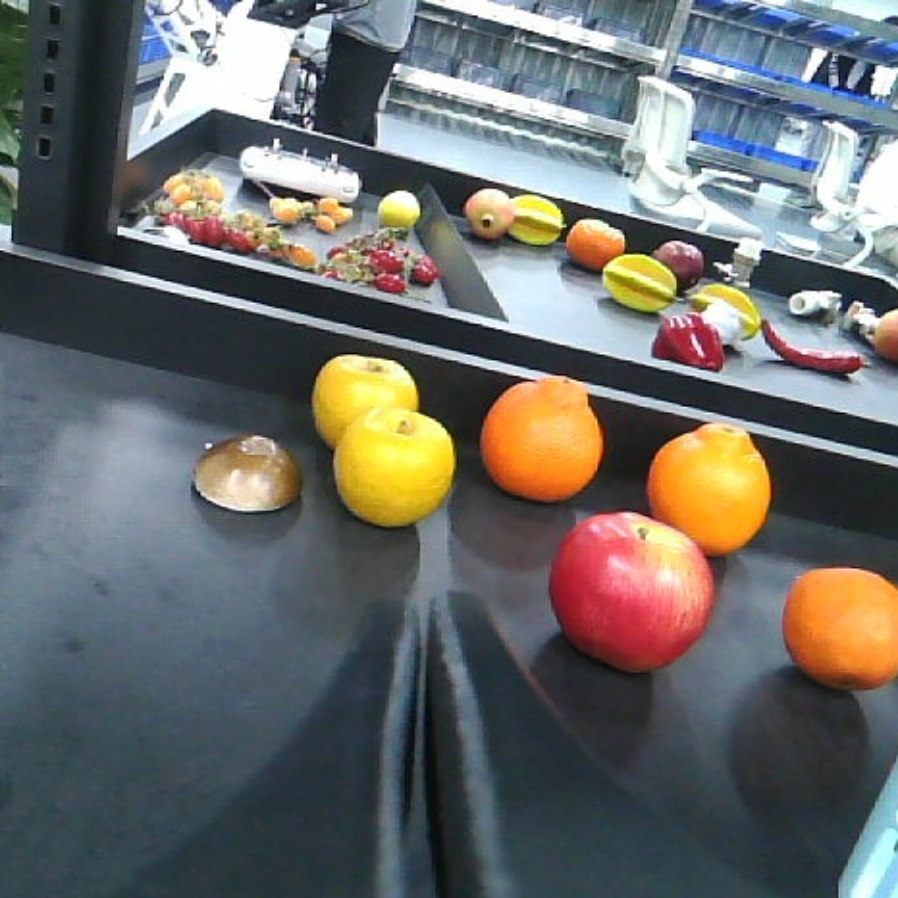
Measured across, the apple at pixel [629, 577] comes to 9 centimeters.
Between the orange at pixel [710, 486] and the apple at pixel [629, 577], the greater distance from the camera belongs to the orange.
The segment joining the orange at pixel [710, 486] and the apple at pixel [629, 577] has a length of 19 centimeters.
